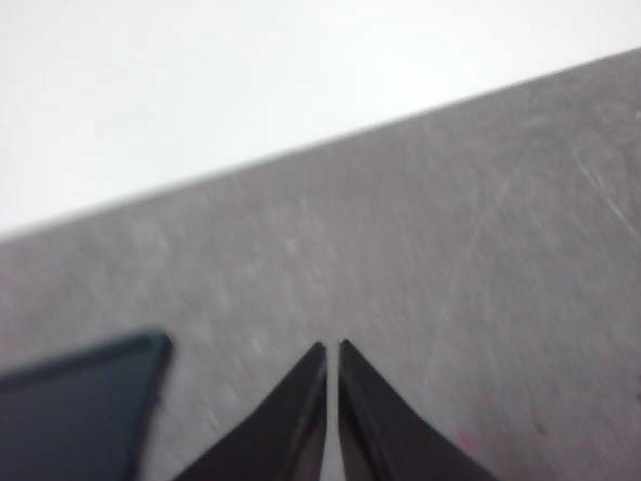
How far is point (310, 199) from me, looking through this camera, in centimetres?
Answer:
56.6 centimetres
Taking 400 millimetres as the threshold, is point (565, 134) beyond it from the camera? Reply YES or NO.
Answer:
YES
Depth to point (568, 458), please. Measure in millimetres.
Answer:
234 millimetres
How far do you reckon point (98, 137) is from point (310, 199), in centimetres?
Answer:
36.0 centimetres
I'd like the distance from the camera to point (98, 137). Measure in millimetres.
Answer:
719 millimetres
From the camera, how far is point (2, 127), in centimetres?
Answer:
70.0 centimetres
